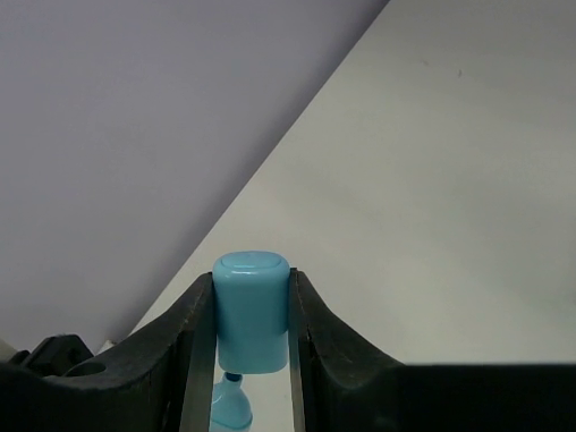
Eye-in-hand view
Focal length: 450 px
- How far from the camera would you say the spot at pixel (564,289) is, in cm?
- 36 cm
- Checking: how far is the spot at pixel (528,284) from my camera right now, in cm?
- 38 cm
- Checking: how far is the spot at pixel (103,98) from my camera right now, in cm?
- 50 cm
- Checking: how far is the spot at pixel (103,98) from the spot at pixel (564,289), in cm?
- 49 cm
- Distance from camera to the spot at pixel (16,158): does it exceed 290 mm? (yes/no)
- yes
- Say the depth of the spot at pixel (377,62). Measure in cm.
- 61 cm
